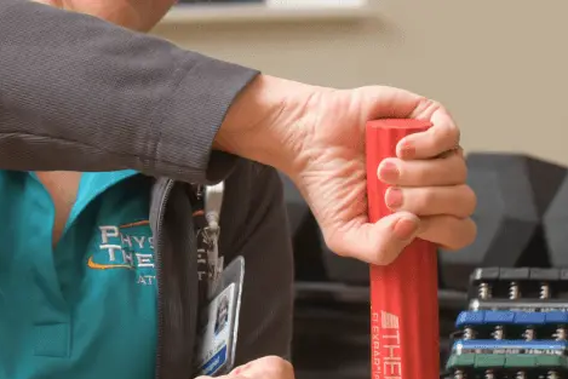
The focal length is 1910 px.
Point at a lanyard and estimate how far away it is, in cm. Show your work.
Pixel: (210, 236)
Edge pixels: (208, 296), (211, 185)
Size in pixels = √((211 − 208)² + (296 − 185)²) = 111 px
Actual size ≈ 7.3 cm
Distance = focal length × actual size / size in pixels = 1910 × 7.3 / 111 = 125.6 cm
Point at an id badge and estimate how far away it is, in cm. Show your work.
Pixel: (221, 321)
Edge pixels: (210, 375), (235, 257)
Size in pixels = √((235 − 210)² + (375 − 257)²) = 121 px
Actual size ≈ 7.8 cm
Distance = focal length × actual size / size in pixels = 1910 × 7.8 / 121 = 123.1 cm
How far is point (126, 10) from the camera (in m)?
1.221
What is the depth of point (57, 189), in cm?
127.2
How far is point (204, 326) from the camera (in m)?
1.265
